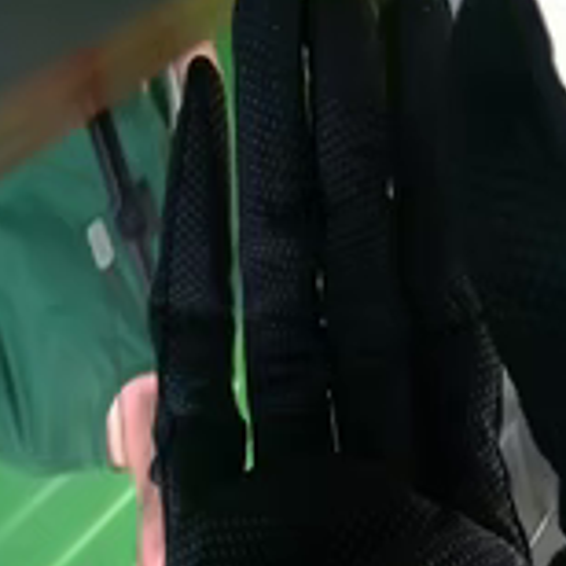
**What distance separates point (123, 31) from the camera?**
250mm

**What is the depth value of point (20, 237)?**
698mm

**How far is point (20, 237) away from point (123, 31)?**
551mm

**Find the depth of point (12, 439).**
738mm

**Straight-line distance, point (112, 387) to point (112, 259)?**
122mm

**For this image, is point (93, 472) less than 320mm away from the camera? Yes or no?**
No

